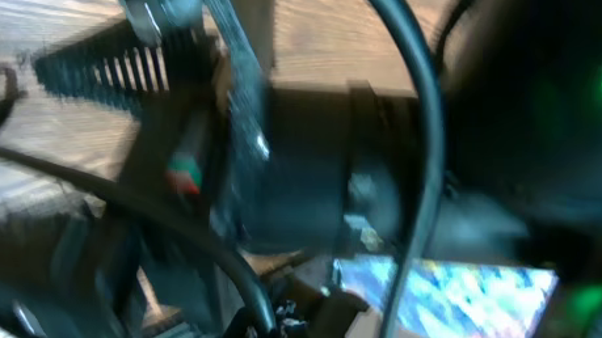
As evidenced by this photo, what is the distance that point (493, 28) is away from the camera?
0.282 feet

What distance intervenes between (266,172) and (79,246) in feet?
0.18

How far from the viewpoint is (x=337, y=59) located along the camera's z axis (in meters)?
0.59

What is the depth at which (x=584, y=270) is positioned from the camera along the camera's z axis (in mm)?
128

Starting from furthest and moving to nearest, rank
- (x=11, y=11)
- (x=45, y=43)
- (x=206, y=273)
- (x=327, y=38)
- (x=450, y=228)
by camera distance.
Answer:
(x=327, y=38) > (x=45, y=43) > (x=11, y=11) > (x=450, y=228) > (x=206, y=273)

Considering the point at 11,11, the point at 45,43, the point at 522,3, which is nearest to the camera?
the point at 522,3

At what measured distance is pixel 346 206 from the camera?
12.5 cm

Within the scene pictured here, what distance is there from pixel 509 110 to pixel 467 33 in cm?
2.1

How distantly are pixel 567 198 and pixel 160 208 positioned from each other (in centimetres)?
9.2

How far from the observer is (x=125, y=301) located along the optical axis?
9.5 centimetres

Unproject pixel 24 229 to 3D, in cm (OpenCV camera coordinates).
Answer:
(-6.1, 1.3, 9.0)

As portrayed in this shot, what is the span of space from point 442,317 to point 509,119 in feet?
3.56

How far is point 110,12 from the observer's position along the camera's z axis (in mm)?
335

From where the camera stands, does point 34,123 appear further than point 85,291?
Yes

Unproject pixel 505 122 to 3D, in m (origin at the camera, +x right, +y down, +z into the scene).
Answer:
(0.044, -0.010, 0.094)

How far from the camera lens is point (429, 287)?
3.549 feet

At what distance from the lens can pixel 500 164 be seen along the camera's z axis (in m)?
0.10

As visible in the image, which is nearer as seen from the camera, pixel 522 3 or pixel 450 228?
pixel 522 3

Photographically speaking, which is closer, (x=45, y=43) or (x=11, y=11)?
(x=11, y=11)

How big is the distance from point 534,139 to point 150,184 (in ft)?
0.28

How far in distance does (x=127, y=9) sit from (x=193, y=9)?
1.4 centimetres

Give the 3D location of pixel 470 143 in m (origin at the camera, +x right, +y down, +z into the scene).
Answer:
(0.040, -0.006, 0.105)

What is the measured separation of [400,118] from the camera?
0.419 feet
